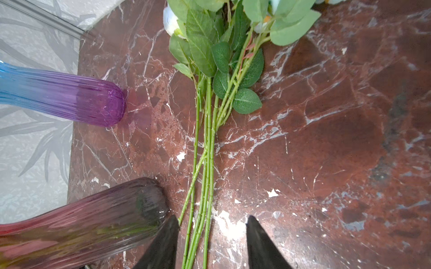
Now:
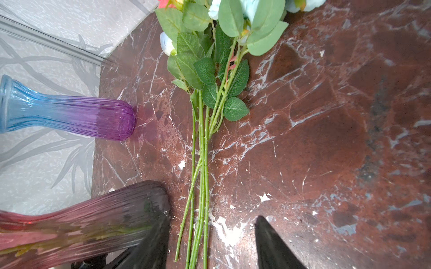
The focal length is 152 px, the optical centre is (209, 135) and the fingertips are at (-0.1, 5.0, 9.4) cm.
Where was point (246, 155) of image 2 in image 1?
[254, 149]
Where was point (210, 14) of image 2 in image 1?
out of view
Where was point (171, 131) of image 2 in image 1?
[169, 120]
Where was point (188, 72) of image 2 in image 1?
[199, 56]
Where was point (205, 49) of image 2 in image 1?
[219, 32]
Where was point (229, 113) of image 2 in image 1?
[239, 105]
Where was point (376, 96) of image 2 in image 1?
[396, 100]
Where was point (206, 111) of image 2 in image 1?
[214, 101]
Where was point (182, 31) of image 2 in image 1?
[192, 9]
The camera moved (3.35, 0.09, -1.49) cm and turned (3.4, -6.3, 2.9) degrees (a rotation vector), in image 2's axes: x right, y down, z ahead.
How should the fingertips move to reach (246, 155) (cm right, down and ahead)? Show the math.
In image 1: (254, 149)
Lens distortion: small
With the camera's turn undone = (254, 149) rotated by (-3.4, 6.3, -2.9) degrees = (274, 156)
Parallax in x = 274 - 246 = 28 px
Pixels from centre = 274 - 209 = 65 px
Depth = (focal length · move right - pixels from centre · move ahead) / parallax = (152 · 3.35 - 65 · (-1.49)) / 28 = (509.2 - (-96.85)) / 28 = 606.05 / 28 = 21.6 cm
Right of the camera ≈ 5.2 cm
Down from the camera ≈ 2.6 cm
From the fingertips = (right, down, depth) - fingertips = (5.2, 2.6, 21.6) - (-0.1, 5.0, 9.4) = (5.3, -2.4, 12.2) cm
Is that point where the fingertips would close? no
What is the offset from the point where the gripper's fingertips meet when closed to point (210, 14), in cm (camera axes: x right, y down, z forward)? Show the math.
In image 1: out of view, so can't triangulate
Depth ≈ 19.1 cm
Right of the camera ≈ 0.1 cm
Down from the camera ≈ -14.3 cm
From the fingertips = (right, down, depth) - fingertips = (0.1, -14.3, 19.1) - (-0.1, 5.0, 9.4) = (0.2, -19.3, 9.7) cm
Is that point where the fingertips would close? no
